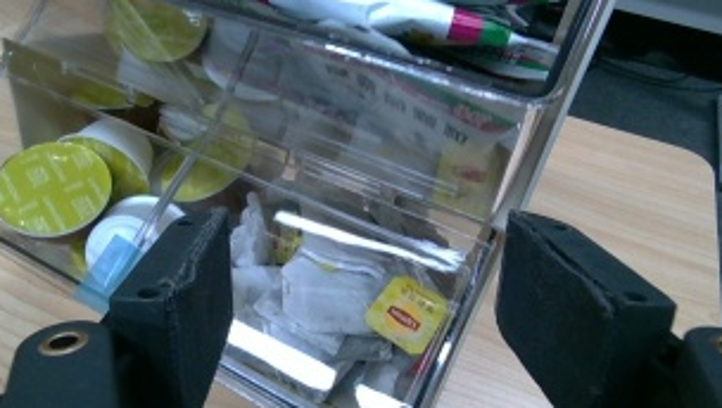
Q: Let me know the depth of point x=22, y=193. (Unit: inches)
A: 9.1 inches.
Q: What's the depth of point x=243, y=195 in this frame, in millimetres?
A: 259 millimetres.
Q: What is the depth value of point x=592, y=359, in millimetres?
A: 75 millimetres.
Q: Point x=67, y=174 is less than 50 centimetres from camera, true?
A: Yes.
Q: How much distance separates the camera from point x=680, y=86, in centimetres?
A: 182.9 centimetres.
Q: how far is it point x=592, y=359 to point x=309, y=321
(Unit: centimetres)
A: 14.8 centimetres.
